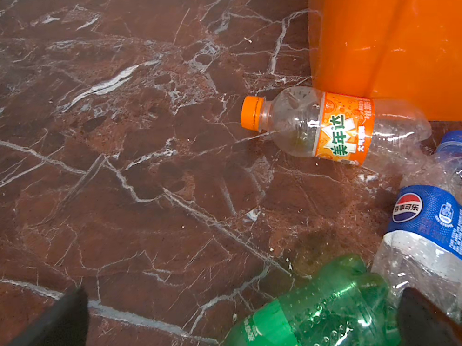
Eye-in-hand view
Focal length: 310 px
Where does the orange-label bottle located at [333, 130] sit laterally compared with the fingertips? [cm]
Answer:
7.9 cm right.
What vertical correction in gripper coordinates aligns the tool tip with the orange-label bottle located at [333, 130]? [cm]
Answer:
2.9 cm down.
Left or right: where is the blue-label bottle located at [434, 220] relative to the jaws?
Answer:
Right.
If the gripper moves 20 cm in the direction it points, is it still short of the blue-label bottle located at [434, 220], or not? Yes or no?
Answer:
No.
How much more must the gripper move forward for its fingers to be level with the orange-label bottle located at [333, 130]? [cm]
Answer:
17.1 cm.
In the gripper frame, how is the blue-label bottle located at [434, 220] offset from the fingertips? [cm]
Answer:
14.3 cm right, 7.0 cm down, 11.4 cm forward.
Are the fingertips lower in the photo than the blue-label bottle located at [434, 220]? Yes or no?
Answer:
Yes.
